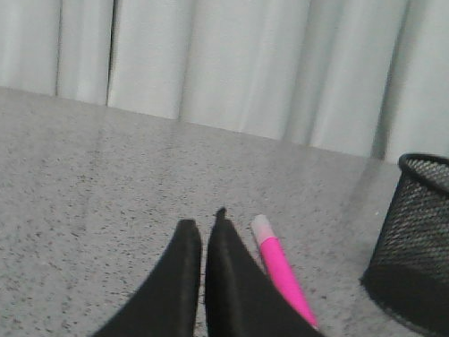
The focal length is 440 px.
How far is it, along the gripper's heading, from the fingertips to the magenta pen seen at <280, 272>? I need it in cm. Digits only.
14.7

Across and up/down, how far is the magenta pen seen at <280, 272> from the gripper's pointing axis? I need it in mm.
right: 52, down: 126

